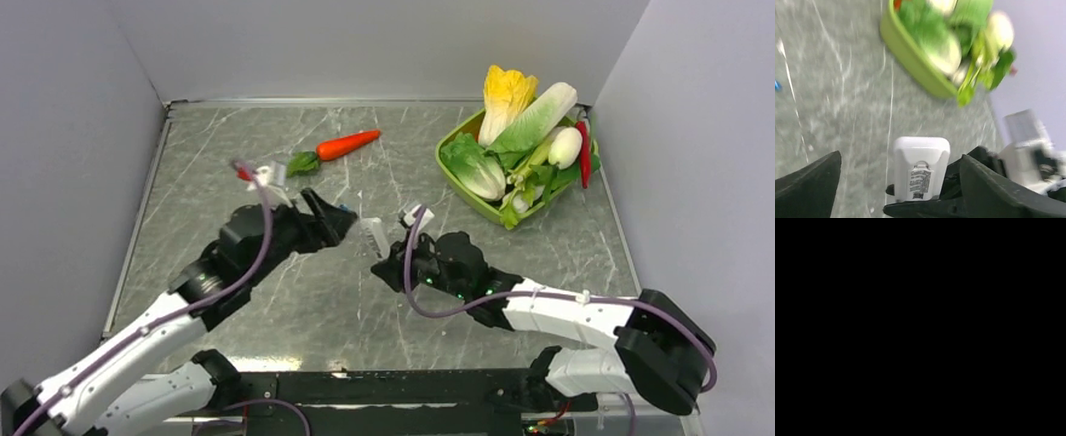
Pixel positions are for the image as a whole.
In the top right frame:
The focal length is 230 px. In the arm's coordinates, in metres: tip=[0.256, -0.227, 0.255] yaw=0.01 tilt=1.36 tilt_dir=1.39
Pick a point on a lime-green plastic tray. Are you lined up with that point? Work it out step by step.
Lime-green plastic tray: at (911, 55)
Where the gripper would land if it went straight down: (791, 196)
Error right in the image ≈ 0.149 m
Error up in the image ≈ 0.283 m
Image right, in the arm's axes = (cos(yaw), sin(yaw)) = (cos(0.01), sin(0.01)) = (1.000, 0.010)
Image up, in the arm's axes = (-sin(yaw), cos(yaw)) = (-0.010, 1.000)
Move = error right × image right + error up × image up = 0.149 × (1.000, 0.010) + 0.283 × (-0.010, 1.000) = (0.146, 0.284) m
New position = tip + move = (0.256, -0.227) + (0.146, 0.284) = (0.402, 0.057) m
Length of the move = √(0.146² + 0.284²) = 0.319 m
Lined up (within 0.02 m)? 0.319 ≥ 0.02, so no
